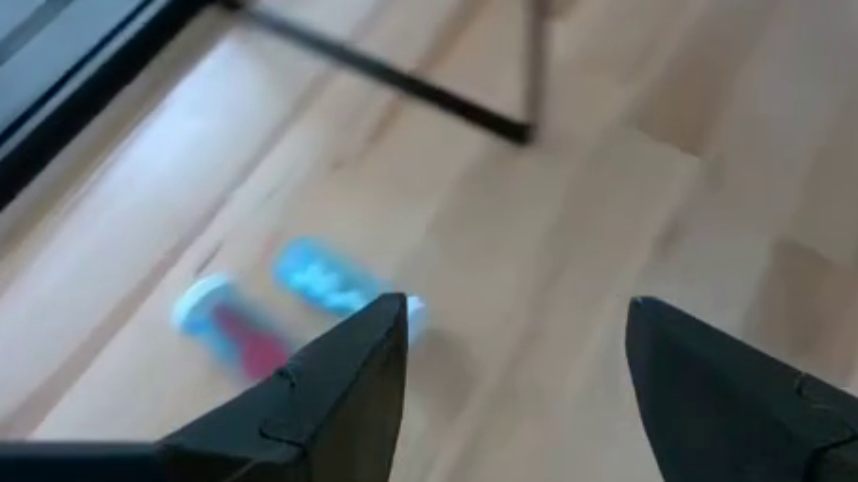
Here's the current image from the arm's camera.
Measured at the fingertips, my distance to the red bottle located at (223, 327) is 7.1 inches.
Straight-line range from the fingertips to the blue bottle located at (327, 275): 6.2 inches.
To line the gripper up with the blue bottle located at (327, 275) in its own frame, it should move 2.8 inches left and 2.1 inches down.
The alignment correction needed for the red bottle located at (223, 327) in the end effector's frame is 4.4 inches left and 2.8 inches down.
